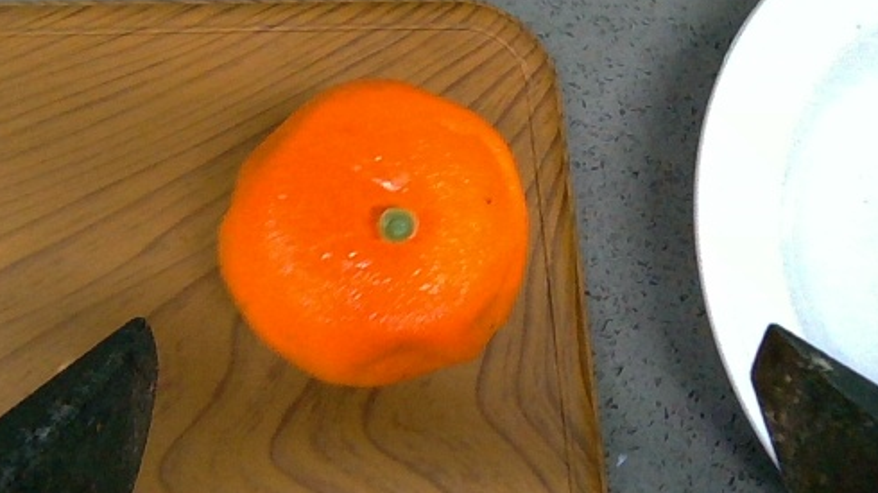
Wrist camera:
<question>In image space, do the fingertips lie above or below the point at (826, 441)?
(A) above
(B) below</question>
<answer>(A) above</answer>
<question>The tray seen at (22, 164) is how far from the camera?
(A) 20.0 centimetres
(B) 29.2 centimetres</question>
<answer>(A) 20.0 centimetres</answer>
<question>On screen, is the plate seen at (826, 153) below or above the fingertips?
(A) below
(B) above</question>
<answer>(B) above</answer>
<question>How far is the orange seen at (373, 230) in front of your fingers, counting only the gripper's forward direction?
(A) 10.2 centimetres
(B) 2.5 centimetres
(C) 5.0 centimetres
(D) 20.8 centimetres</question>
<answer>(C) 5.0 centimetres</answer>
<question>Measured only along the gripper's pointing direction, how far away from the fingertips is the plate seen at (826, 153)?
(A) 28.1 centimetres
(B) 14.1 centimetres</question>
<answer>(B) 14.1 centimetres</answer>
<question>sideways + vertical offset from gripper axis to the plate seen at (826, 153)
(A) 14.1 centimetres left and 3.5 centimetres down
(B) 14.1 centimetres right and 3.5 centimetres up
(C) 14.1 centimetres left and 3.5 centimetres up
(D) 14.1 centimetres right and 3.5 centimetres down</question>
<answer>(D) 14.1 centimetres right and 3.5 centimetres down</answer>
